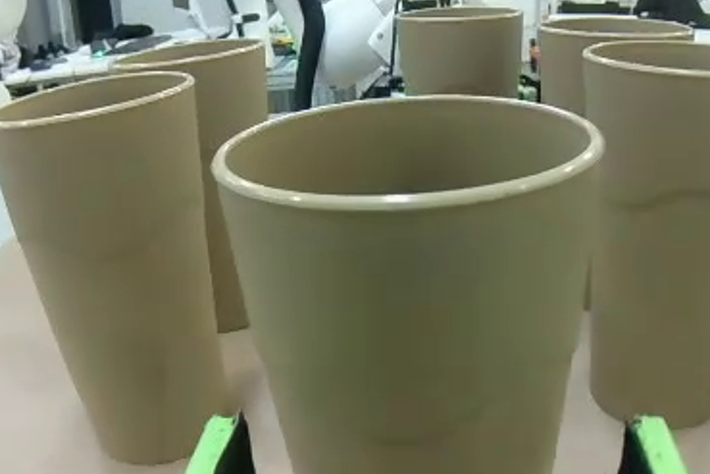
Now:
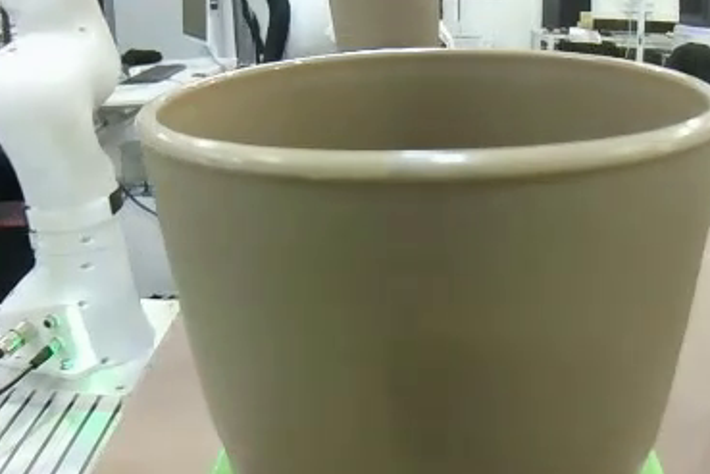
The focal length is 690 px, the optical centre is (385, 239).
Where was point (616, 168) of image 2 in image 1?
moved
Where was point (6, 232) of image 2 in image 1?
out of view
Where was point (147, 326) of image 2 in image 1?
hidden
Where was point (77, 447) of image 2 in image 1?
out of view
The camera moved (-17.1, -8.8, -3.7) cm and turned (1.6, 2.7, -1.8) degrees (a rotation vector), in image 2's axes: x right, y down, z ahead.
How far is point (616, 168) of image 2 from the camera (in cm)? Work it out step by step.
Match in image 1: it moved, so can't triangulate
Estimated depth ≈ 6.1 cm
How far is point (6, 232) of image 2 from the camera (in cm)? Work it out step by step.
Match in image 1: out of view, so can't triangulate
Estimated depth ≈ 212.6 cm
